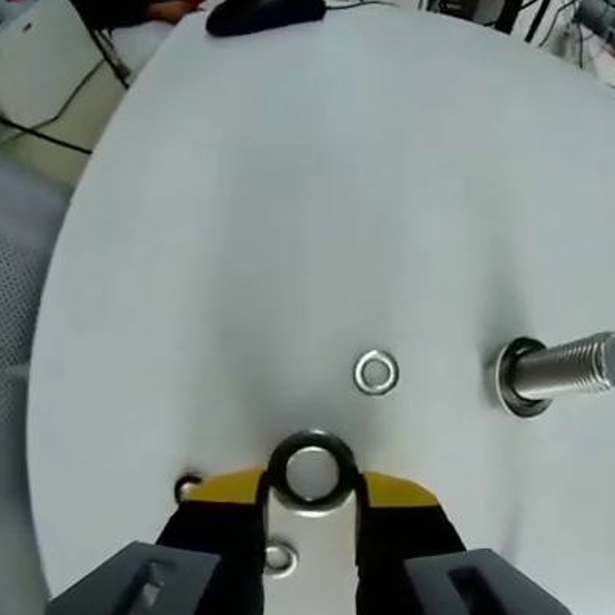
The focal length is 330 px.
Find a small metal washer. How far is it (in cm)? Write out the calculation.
Position in the image: (375, 357)
Endpoints: (375, 349), (375, 395)
Span in pixels = 395 - 349 = 46 px
Actual span ~ 1.9 cm
Depth = focal length * actual span / span in pixels = 330 * 1.9 / 46 = 13.6 cm
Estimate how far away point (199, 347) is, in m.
0.138
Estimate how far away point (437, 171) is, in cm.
15.0
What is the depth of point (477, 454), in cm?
12.1
